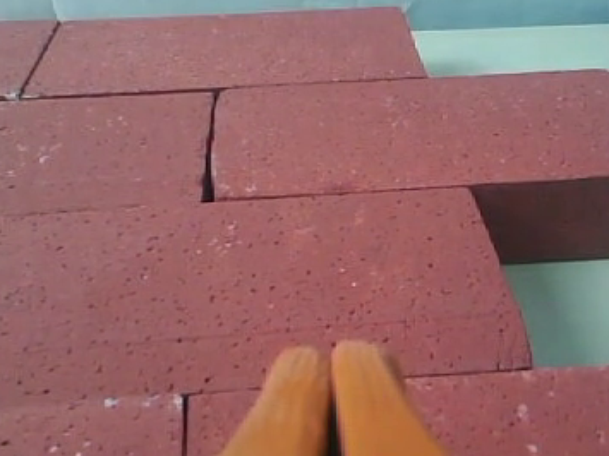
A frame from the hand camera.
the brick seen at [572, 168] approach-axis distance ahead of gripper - 289 mm
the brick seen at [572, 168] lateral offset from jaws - right: 118 mm
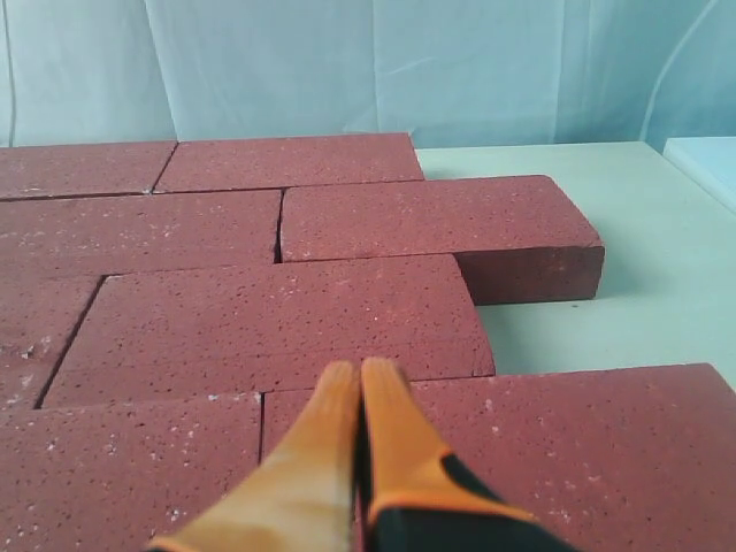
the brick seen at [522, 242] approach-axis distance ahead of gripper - 288 mm
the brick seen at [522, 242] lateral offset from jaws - right: 117 mm
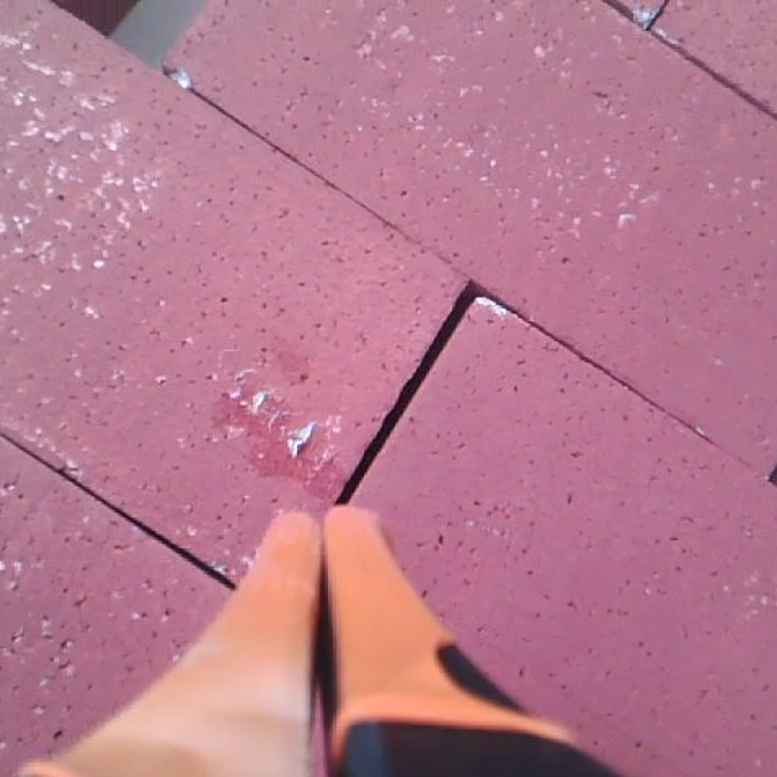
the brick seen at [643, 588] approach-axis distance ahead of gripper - 105 mm
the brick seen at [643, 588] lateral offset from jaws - right: 97 mm
